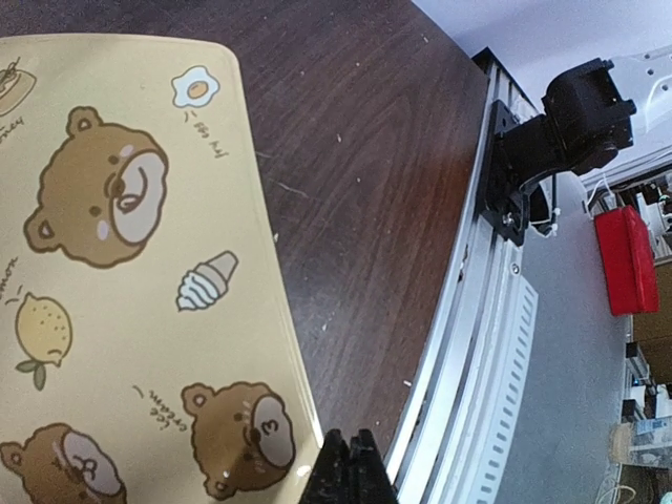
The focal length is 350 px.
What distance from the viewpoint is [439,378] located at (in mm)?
225

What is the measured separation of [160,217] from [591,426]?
51.4 cm

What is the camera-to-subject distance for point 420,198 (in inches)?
10.21

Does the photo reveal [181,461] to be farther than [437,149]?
No

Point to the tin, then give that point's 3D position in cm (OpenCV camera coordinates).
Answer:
[117,293], at (-6.8, 0.9, 9.0)

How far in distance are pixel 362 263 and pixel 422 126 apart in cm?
15.0

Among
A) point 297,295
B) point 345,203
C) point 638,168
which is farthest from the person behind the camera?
point 638,168

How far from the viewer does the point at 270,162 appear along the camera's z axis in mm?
196

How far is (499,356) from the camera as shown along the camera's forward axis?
264 millimetres

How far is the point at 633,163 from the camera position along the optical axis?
45.2 cm

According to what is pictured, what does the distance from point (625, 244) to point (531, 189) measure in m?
0.300

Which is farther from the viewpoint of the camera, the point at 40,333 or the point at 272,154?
the point at 272,154

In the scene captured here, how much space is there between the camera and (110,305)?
8.8cm

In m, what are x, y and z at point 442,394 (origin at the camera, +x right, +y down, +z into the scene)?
(0.066, 0.090, 0.223)

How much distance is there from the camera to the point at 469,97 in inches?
14.09

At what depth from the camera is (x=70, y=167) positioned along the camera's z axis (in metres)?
0.089

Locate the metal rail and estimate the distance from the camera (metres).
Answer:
(494, 316), 0.272 metres

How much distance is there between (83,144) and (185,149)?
0.037 m

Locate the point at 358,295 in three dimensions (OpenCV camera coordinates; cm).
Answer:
(0.8, 1.9, 20.6)
